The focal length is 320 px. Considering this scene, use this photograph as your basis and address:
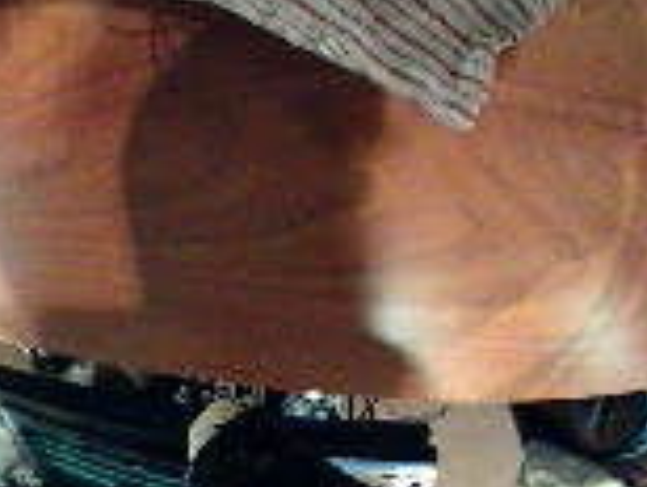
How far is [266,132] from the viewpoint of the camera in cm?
10.2

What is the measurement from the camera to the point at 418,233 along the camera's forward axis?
0.362 feet

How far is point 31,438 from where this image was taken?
23.5 centimetres

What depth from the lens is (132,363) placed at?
0.130 metres

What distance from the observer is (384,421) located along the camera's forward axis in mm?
253

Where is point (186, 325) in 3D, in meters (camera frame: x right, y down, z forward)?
(-0.057, 0.035, 0.123)

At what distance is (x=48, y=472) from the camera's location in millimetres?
254

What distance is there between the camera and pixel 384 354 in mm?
123

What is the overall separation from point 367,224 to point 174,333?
0.305ft

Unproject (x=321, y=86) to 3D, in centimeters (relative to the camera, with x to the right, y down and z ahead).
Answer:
(0.1, -5.0, 9.8)

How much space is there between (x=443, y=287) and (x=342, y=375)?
0.054m

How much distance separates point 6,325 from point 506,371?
0.904ft

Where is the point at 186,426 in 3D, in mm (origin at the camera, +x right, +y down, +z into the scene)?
(-112, 159, 228)

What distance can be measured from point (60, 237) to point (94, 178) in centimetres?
3.7

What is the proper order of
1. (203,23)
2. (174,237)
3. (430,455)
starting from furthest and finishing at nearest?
1. (430,455)
2. (174,237)
3. (203,23)

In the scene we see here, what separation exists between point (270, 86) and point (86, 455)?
39.7cm

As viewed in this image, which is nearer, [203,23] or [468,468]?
[203,23]

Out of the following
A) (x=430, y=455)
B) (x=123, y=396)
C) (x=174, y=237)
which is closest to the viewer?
(x=174, y=237)

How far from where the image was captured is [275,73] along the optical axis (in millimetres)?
97

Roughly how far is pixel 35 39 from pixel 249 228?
5.12 inches

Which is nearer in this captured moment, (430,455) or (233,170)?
(233,170)

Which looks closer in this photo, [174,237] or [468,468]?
[174,237]

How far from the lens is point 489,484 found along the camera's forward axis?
45.03 inches
